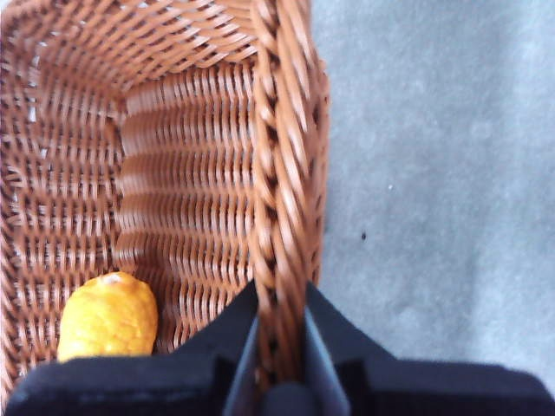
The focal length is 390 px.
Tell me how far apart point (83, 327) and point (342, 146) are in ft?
0.57

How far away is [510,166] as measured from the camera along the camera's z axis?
0.20 meters

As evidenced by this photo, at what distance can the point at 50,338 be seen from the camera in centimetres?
21.6

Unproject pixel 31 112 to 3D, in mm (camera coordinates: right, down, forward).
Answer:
(-139, -52, 215)

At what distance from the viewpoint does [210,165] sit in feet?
0.65

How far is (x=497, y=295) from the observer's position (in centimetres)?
19.3

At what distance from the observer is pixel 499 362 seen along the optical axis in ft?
0.61

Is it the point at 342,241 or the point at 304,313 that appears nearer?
the point at 304,313

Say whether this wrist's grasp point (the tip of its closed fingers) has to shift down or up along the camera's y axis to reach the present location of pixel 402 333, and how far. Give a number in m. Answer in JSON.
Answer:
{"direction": "down", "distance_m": 0.042}

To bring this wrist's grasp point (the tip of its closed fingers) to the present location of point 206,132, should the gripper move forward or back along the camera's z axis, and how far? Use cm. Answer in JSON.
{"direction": "forward", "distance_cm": 6.5}

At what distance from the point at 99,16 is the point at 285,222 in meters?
0.15

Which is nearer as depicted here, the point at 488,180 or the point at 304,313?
the point at 304,313

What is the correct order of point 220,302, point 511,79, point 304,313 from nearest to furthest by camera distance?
point 304,313 < point 220,302 < point 511,79

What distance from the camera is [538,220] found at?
0.627 ft

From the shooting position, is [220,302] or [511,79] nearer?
[220,302]

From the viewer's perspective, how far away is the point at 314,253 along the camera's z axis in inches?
4.73

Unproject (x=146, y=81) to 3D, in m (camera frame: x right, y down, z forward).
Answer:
(-0.080, -0.072, 0.227)

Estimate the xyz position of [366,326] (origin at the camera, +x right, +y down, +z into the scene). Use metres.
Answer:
(0.046, 0.067, 0.220)

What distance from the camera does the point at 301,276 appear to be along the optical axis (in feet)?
0.34

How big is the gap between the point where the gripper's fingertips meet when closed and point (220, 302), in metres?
0.07

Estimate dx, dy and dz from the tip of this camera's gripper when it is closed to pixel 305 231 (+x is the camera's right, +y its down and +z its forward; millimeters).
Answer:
(6, -19, -28)

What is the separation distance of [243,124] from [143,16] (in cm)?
6.4

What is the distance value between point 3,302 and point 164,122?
12.6cm

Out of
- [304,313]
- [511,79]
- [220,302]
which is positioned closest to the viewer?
[304,313]

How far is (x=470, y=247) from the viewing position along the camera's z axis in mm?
203

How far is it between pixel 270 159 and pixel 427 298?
0.471 ft

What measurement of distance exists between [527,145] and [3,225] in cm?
27.4
